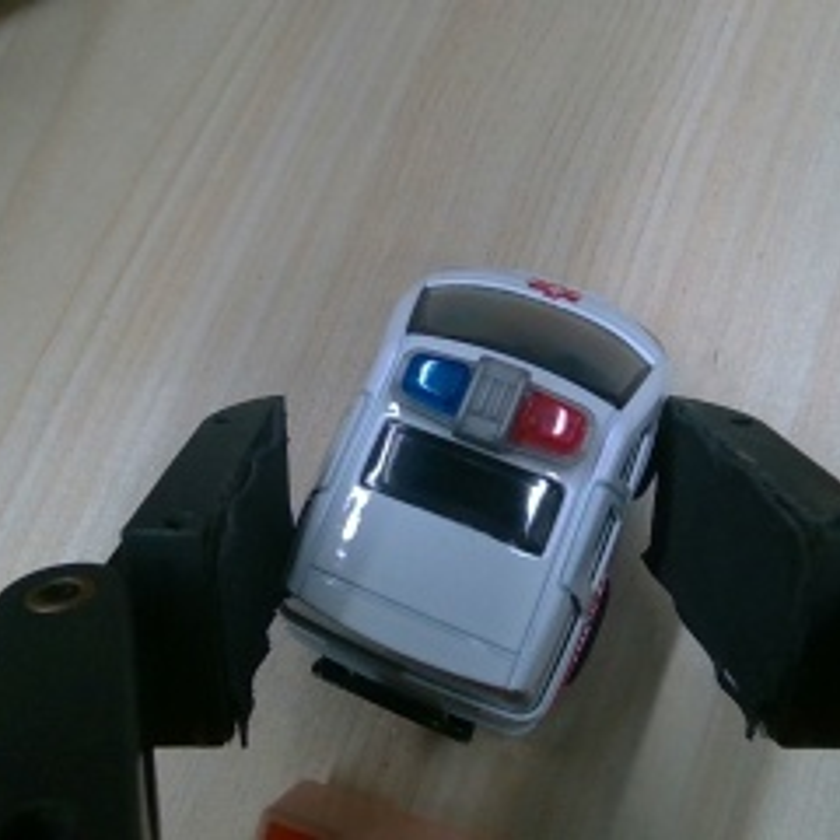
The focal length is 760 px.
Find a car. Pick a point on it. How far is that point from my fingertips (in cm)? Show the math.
Where the fingertips would meet: pixel (477, 471), depth ≈ 11.4 cm
Car: pixel (481, 481), depth ≈ 8.0 cm
Ahead = object depth - fingertip depth = 8.0 - 11.4 = -3.4 cm
Right of the fingertips ≈ -0.2 cm
Down from the fingertips ≈ -0.1 cm
Distance = sqrt(ahead^2 + right^2 + down^2) = sqrt((-3.4)^2 + (-0.2)^2 + (-0.1)^2) = 3.4 cm
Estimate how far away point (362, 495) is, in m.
0.081
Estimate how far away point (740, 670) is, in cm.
7.8
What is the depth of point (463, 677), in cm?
7.6
